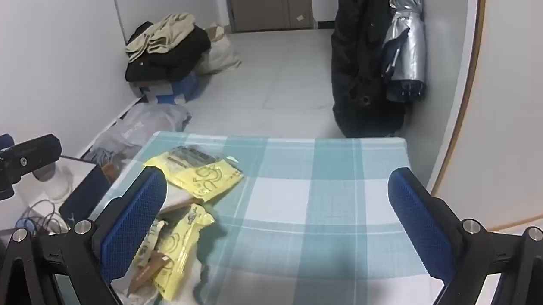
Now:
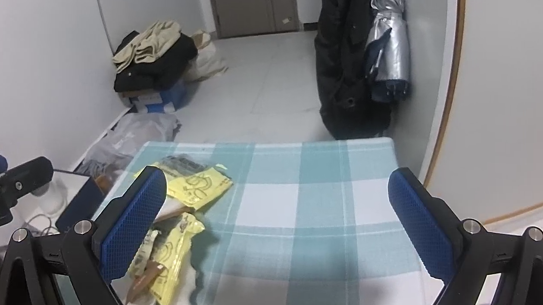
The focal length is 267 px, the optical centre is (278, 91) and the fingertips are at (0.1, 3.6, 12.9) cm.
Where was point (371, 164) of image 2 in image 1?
[383, 163]
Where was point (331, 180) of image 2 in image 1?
[343, 178]
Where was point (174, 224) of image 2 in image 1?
[182, 215]
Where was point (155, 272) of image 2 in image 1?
[160, 264]
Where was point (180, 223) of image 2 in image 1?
[188, 214]
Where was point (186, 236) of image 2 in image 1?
[194, 228]
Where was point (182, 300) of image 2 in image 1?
[186, 294]
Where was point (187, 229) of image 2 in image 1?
[195, 220]
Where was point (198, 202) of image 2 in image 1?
[208, 194]
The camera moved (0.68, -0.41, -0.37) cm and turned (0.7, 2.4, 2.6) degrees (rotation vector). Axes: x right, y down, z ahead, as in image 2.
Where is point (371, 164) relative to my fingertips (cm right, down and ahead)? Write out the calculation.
Same point in image 1: (383, 163)
Lens distortion: small
With the camera's turn undone = (383, 163) rotated by (-0.7, -2.4, -2.6) degrees = (374, 161)
Disparity in x = 374 - 371 = 3 px, too small to triangulate
Depth by eye ≈ 34.0 cm
Right of the camera ≈ 12.7 cm
Down from the camera ≈ 10.1 cm
From the fingertips = (right, down, depth) - fingertips = (12.7, 10.1, 34.0) - (0.1, 3.6, 12.9) = (12.6, 6.5, 21.1) cm
Between the fingers? no
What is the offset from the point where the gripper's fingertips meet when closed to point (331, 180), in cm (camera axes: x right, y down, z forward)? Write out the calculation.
Same point in image 1: (343, 178)
Lens distortion: small
With the camera's turn undone = (343, 178) rotated by (-0.7, -2.4, -2.6) degrees = (335, 178)
Disparity in x = 335 - 331 = 4 px, too small to triangulate
Depth by eye ≈ 32.9 cm
Right of the camera ≈ 6.8 cm
Down from the camera ≈ 11.7 cm
From the fingertips = (right, down, depth) - fingertips = (6.8, 11.7, 32.9) - (0.1, 3.6, 12.9) = (6.7, 8.1, 20.0) cm
Between the fingers? no
